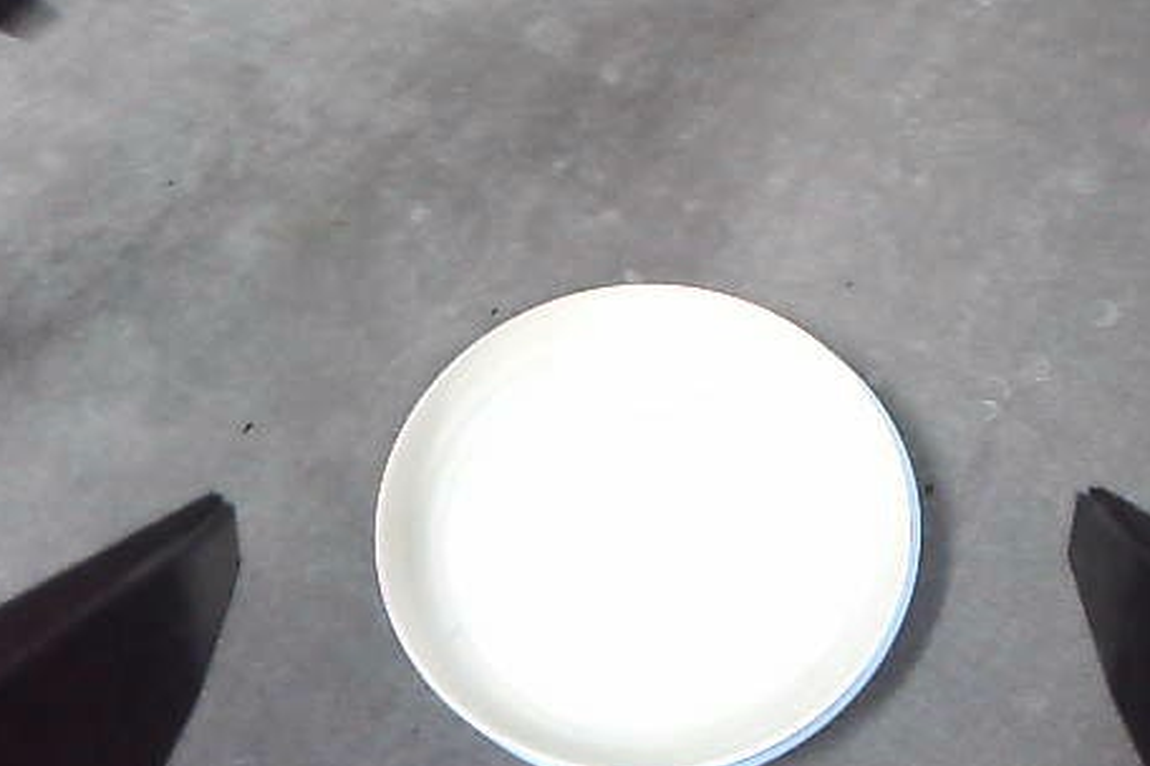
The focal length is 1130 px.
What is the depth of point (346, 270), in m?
0.562
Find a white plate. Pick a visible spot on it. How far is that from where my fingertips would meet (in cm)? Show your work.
Where the fingertips would meet: pixel (662, 528), depth ≈ 12.3 cm
White plate: pixel (646, 512), depth ≈ 45.7 cm
Forward = object depth - fingertip depth = 45.7 - 12.3 = 33.4 cm
Right of the fingertips ≈ -0.4 cm
Down from the fingertips ≈ 7.4 cm
Straight-line distance = √(forward² + right² + down²) = √(33.4² + (-0.4)² + 7.4²) = 34.2 cm
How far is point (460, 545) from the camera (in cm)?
44.7
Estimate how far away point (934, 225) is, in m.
0.538
